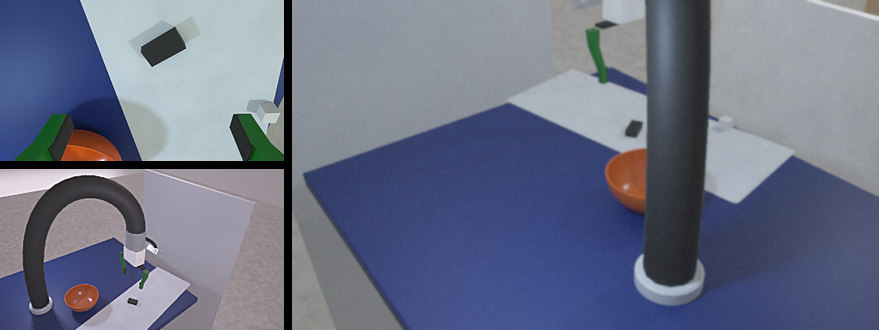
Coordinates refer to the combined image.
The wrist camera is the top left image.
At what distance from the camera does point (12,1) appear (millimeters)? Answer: About 219 mm
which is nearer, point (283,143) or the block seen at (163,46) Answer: The block seen at (163,46)
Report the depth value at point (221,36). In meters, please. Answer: About 0.228 m
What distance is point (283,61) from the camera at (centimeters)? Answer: About 24.2 cm
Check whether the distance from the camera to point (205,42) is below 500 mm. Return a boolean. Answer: True
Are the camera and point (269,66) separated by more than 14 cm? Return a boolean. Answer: True
